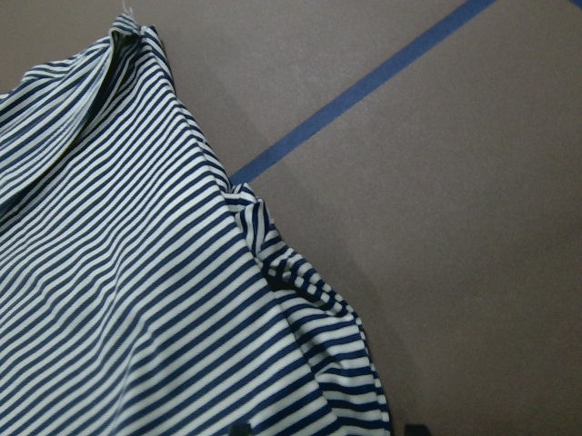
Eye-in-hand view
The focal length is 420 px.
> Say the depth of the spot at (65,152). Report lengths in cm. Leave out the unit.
26.0
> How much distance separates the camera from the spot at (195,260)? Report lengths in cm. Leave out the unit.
19.3
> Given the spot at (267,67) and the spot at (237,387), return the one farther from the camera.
spot at (267,67)
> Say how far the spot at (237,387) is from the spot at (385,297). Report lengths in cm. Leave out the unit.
7.2
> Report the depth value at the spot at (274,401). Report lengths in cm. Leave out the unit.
16.7
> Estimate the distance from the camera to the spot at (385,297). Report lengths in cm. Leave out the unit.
18.0
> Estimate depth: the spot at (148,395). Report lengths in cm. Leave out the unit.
18.1
